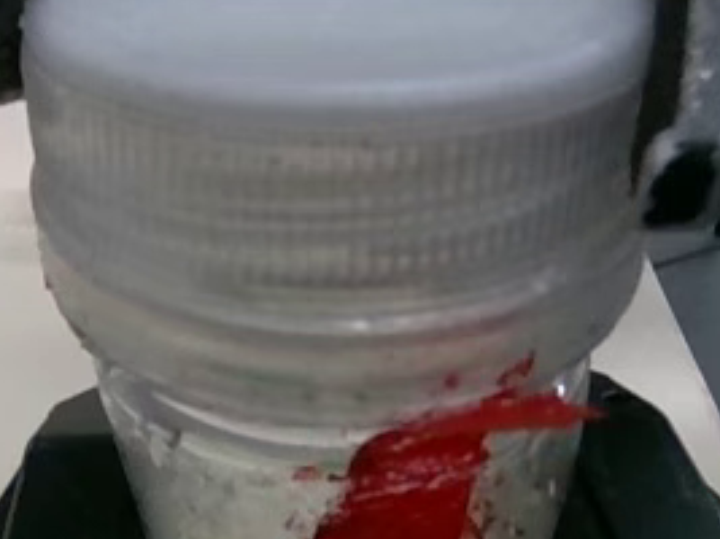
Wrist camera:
1. How far into the scene is the white cap located at [330, 52], counting from the camera in centimeters? Number only.
5.3
2. So is the point at [543, 173] further from the camera than 11 cm, would you say? (yes/no)
no
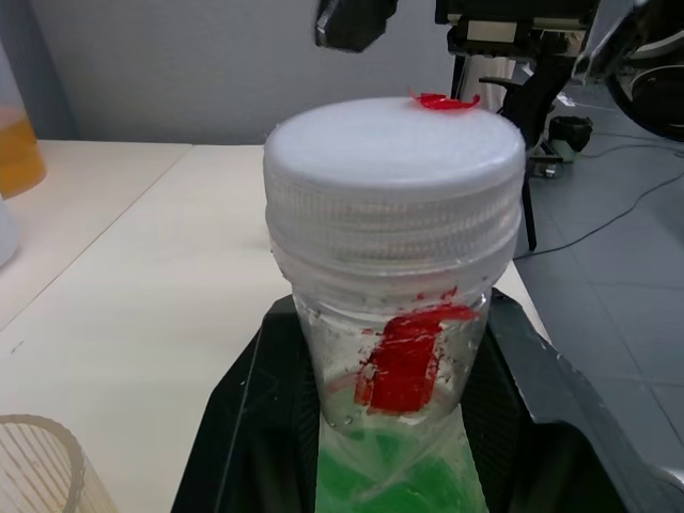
3. How far into the scene is the cap located at [393, 149], counting from the camera in centimeters? Number only.
5.6
4. So is the point at [40, 324] further from the camera than 50 cm, would you say? (yes/no)
no
